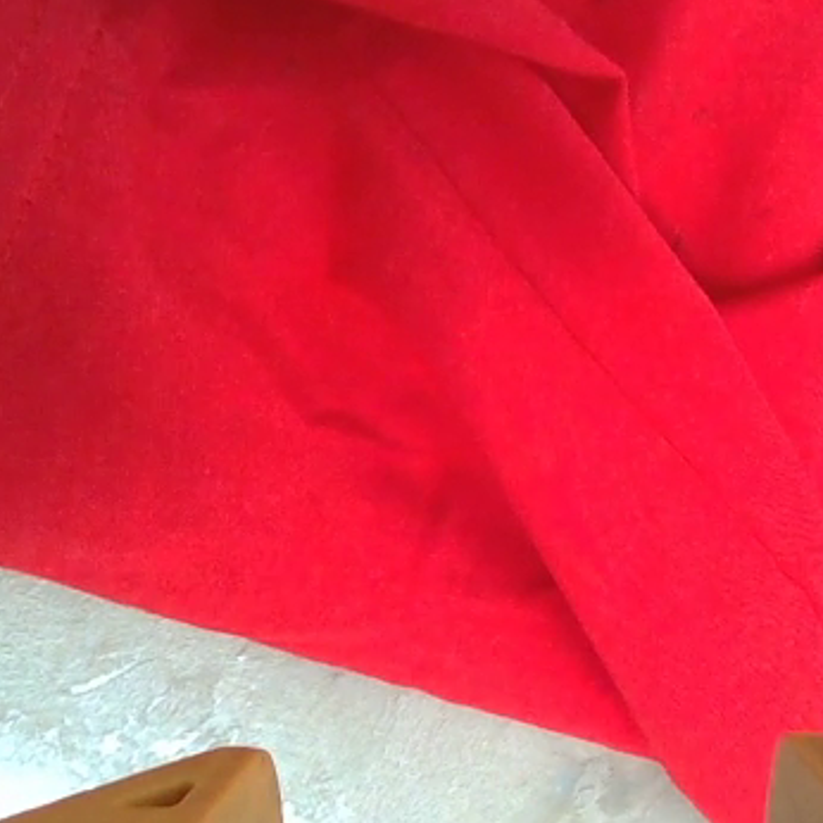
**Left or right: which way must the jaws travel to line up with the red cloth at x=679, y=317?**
Right

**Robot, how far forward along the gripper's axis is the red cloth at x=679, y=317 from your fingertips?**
About 8.5 centimeters

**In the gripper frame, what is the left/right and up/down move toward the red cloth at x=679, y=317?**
Right by 2.8 centimeters; up by 2.1 centimeters

